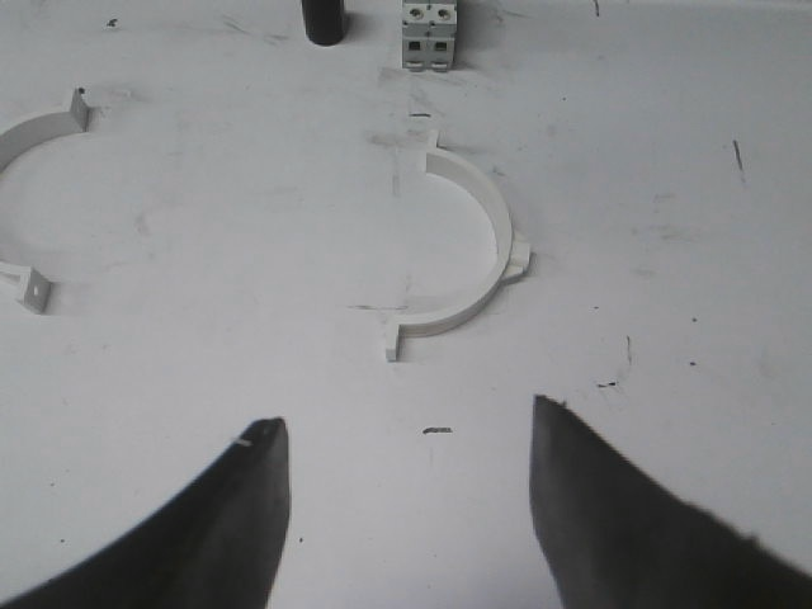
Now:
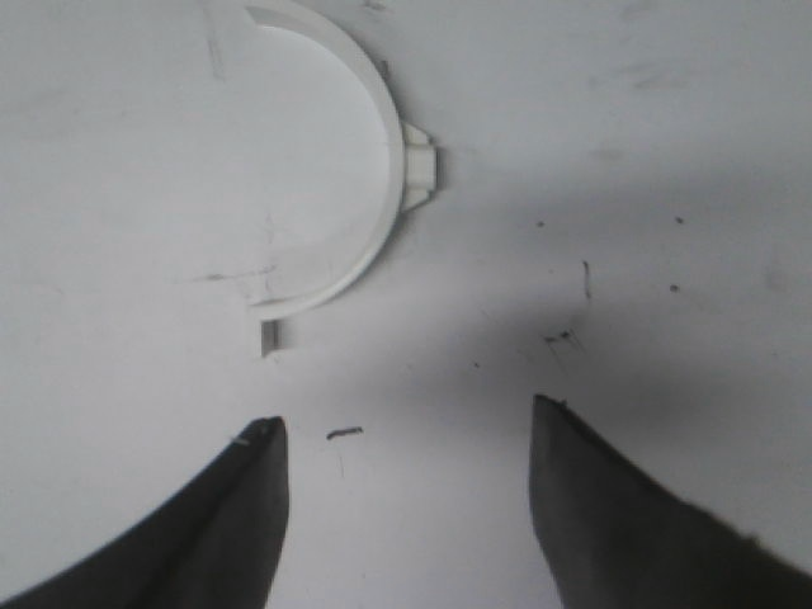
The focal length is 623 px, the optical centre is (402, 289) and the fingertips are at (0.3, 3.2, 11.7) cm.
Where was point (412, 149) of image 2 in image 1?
[516, 242]
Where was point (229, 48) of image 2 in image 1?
[404, 182]
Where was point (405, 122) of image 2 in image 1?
[514, 228]
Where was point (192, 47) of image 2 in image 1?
[382, 178]
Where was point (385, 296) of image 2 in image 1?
[482, 337]
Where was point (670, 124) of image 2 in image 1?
[686, 262]
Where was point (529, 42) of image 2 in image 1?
[594, 203]
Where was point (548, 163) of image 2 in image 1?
[603, 271]
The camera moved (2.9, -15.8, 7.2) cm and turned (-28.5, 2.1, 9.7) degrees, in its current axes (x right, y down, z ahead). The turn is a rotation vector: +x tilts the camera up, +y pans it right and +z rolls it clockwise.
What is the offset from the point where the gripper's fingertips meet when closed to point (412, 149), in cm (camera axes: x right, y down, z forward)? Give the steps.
Same point in image 1: (516, 242)
Lens distortion: small
Without the rotation = (516, 242) rotated by (28.5, -2.1, -9.7) degrees = (471, -132)
Disparity in y = -132 − 149 = -281 px
Pixels from centre = -132 − 289 = -421 px
Depth = (focal length × move down − pixels from centre × move ahead) / disparity = (623 × (-15.8) − (-421) × 7.2) / (-281) = (-9843.4 − (-3031.2)) / (-281) = -6812.2 / (-281) = 24.2 cm
Right of the camera = (x − centre x) × depth / focal length = (412 − 402) × 24.2 / 623 = 0.4 cm
Down from the camera = (y − centre y) × depth / focal length = (149 − 289) × 24.2 / 623 = -5.4 cm
From the fingertips = (right, down, depth) − fingertips = (0.4, -5.4, 24.2) − (0.3, 3.2, 11.7) = (0.1, -8.6, 12.5) cm
Between the fingers? no
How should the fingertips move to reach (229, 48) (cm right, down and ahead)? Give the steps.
Same point in image 1: (404, 182)
Lens distortion: small
Without the rotation = (404, 182) rotated by (28.5, -2.1, -9.7) degrees = (324, -197)
Disparity in y = -197 − 48 = -245 px
Pixels from centre = -197 − 289 = -486 px
Depth = (focal length × move down − pixels from centre × move ahead) / disparity = (623 × (-15.8) − (-486) × 7.2) / (-245) = (-9843.4 − (-3499.2)) / (-245) = -6344.2 / (-245) = 25.9 cm
Right of the camera ≈ -7.1 cm
Down from the camera ≈ -9.9 cm
From the fingertips = (right, down, depth) − fingertips = (-7.1, -9.9, 25.9) − (0.3, 3.2, 11.7) = (-7.4, -13.1, 14.2) cm
Between the fingers? no
